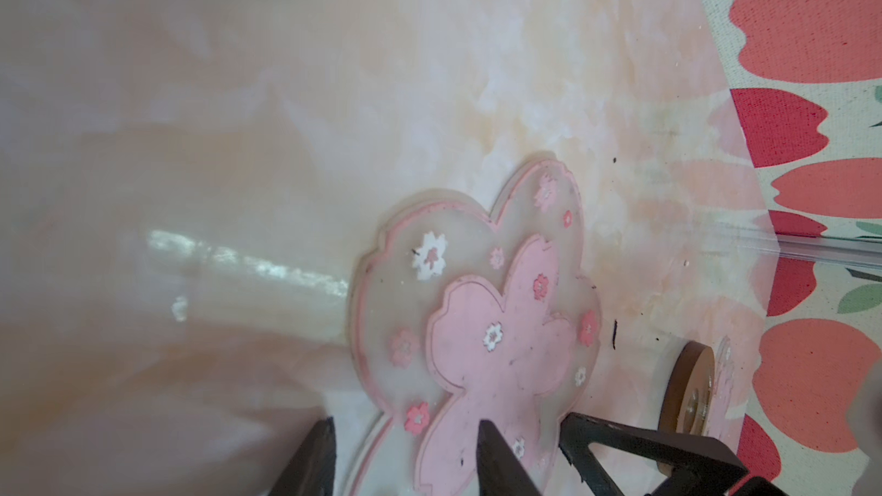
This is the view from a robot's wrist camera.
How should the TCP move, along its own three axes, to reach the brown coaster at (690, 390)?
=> Right: 9.0 inches, down: 6.0 inches, forward: 5.7 inches.
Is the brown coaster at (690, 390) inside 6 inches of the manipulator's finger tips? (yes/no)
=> No.
